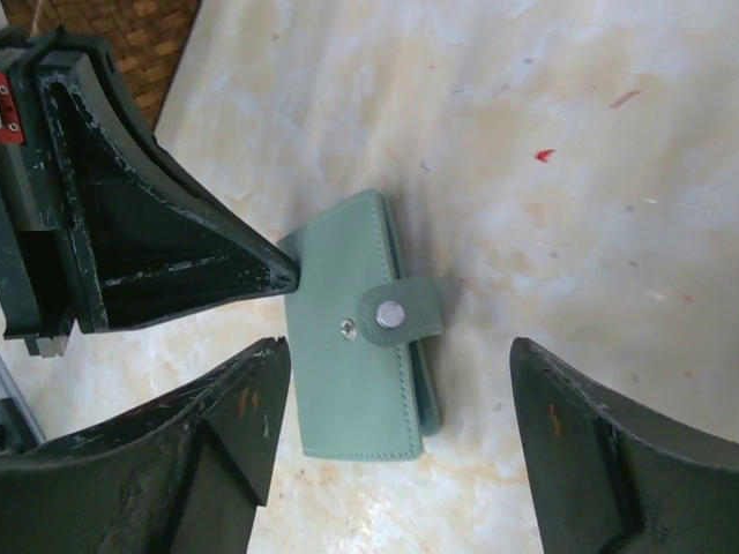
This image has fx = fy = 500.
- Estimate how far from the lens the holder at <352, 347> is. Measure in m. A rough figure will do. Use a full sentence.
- The distance from the camera to the holder at <352, 347> is 0.20 m.
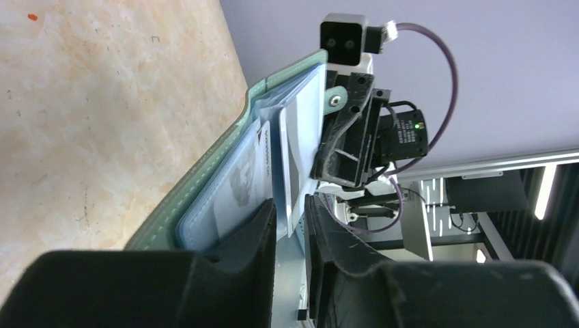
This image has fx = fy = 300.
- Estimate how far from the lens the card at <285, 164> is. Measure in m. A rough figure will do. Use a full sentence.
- The distance from the camera to the card at <285, 164> is 0.15 m.
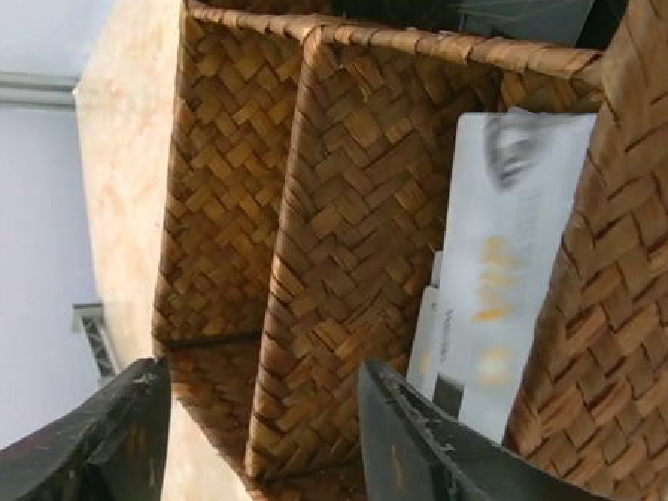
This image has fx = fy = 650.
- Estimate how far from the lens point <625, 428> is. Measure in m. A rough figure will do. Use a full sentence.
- The distance from the camera to point <625, 428> is 0.15 m.
